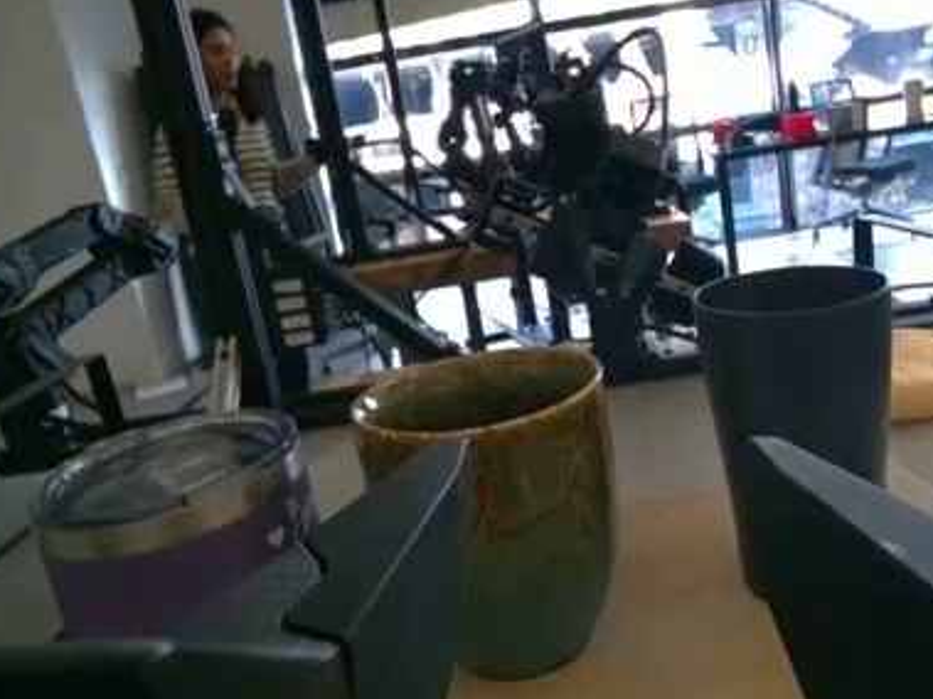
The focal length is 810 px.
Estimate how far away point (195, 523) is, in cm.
27.3
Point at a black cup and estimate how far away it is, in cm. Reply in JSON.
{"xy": [793, 323], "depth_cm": 29.7}
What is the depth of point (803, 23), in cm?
481.8
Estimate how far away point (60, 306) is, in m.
0.80
